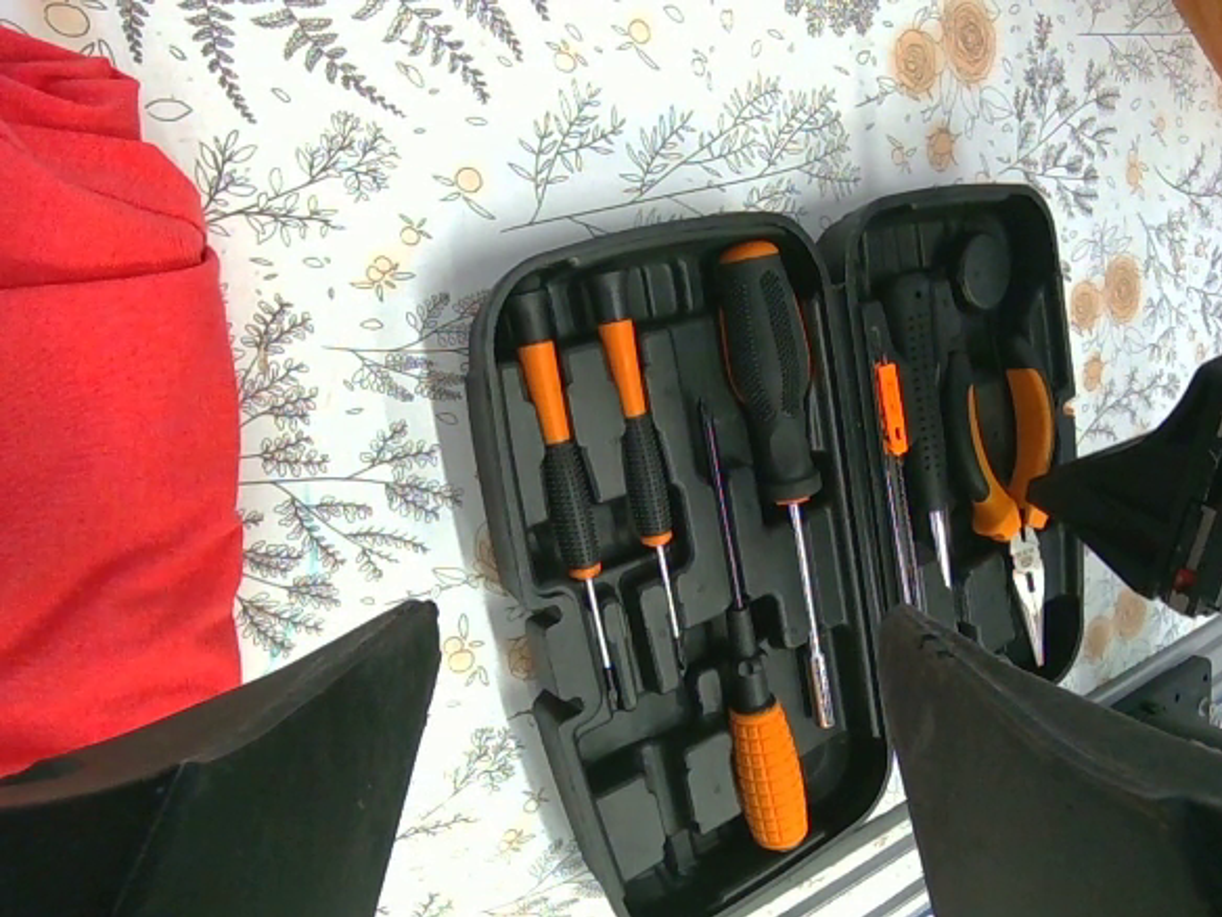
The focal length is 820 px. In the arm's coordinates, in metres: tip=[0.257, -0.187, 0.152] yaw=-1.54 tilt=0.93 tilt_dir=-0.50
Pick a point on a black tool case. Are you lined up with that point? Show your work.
Black tool case: pixel (643, 775)
Spot straight below the gripper: (419, 532)
Error right in the image: about 0.072 m
Error up in the image: about -0.092 m
Image right, in the arm's axes = (cos(yaw), sin(yaw)) = (cos(-1.54), sin(-1.54)) = (0.031, -1.000)
Image up, in the arm's axes = (-sin(yaw), cos(yaw)) = (1.000, 0.031)
Move = error right * image right + error up * image up = 0.072 * (0.031, -1.000) + (-0.092) * (1.000, 0.031) = (-0.090, -0.075) m
Target = tip + move = (0.257, -0.187) + (-0.090, -0.075) = (0.167, -0.262) m
Length of the move = sqrt((-0.090)^2 + (-0.075)^2) = 0.117 m
Lined up (within 0.02 m)? 0.117 >= 0.02, so no
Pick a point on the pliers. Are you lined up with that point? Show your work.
Pliers: pixel (1007, 518)
Spot straight below the gripper: (419, 532)
Error right in the image: about 0.264 m
Error up in the image: about -0.008 m
Image right, in the arm's axes = (cos(yaw), sin(yaw)) = (cos(-1.54), sin(-1.54)) = (0.031, -1.000)
Image up, in the arm's axes = (-sin(yaw), cos(yaw)) = (1.000, 0.031)
Move = error right * image right + error up * image up = 0.264 * (0.031, -1.000) + (-0.008) * (1.000, 0.031) = (0.000, -0.264) m
Target = tip + move = (0.257, -0.187) + (0.000, -0.264) = (0.257, -0.451) m
Length of the move = sqrt(0.000^2 + (-0.264)^2) = 0.264 m
Lined up (within 0.02 m)? 0.264 >= 0.02, so no
